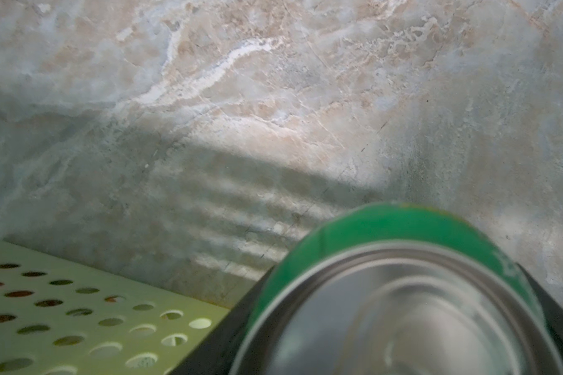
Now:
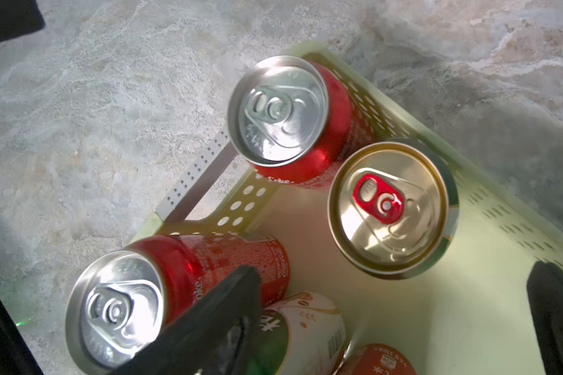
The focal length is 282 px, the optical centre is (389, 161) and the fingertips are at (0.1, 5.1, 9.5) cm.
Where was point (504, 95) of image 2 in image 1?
[200, 125]
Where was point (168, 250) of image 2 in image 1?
out of view
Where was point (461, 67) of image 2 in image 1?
[129, 109]
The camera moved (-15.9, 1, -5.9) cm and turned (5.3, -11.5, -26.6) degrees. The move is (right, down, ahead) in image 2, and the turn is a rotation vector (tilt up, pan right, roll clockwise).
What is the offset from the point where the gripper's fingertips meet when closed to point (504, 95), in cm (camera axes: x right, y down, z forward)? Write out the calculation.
Match in image 1: (200, 125)
Lens distortion: small
Corrected for the turn = (200, 125) rotated by (-5.3, 11.5, 26.6) degrees = (299, 93)
Parallax in x = 299 - 504 = -205 px
Pixels from centre = 299 - 389 = -90 px
Depth = (focal length * move right - pixels from centre * move ahead) / parallax = (282 * (-15.9) - (-90) * (-5.9)) / (-205) = (-4483.8 - 531) / (-205) = -5014.8 / (-205) = 24.5 cm
Right of the camera ~ 9.9 cm
Down from the camera ~ -5.3 cm
From the fingertips = (right, down, depth) - fingertips = (9.9, -5.3, 24.5) - (0.1, 5.1, 9.5) = (9.8, -10.4, 15.0) cm
Would the fingertips close on that exact spot? no
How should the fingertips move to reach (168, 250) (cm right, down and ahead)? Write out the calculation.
Match in image 1: out of view, so can't triangulate
Depth ~ 14.0 cm
Right of the camera ~ -11.1 cm
Down from the camera ~ 4.2 cm
From the fingertips = (right, down, depth) - fingertips = (-11.1, 4.2, 14.0) - (0.1, 5.1, 9.5) = (-11.2, -0.9, 4.5) cm
Would the fingertips close on that exact spot? no
